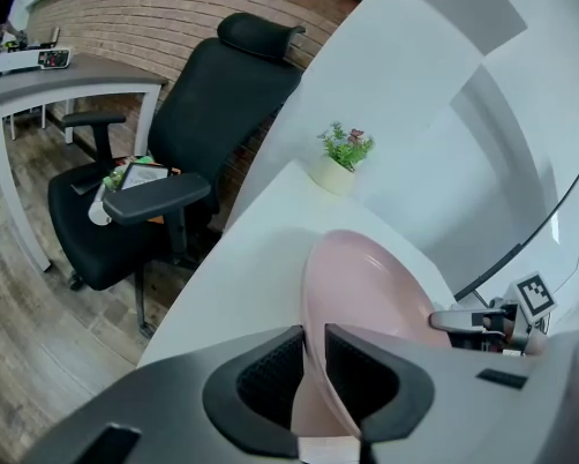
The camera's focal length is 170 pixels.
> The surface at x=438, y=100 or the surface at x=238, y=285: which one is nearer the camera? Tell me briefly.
The surface at x=238, y=285 is nearer the lens.
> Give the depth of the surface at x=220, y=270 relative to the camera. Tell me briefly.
Around 14.9 centimetres.
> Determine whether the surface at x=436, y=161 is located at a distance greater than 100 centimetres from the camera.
Nope.
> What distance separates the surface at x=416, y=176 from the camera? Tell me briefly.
Roughly 65.2 centimetres.
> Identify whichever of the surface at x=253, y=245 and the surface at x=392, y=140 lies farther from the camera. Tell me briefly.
Farther: the surface at x=392, y=140
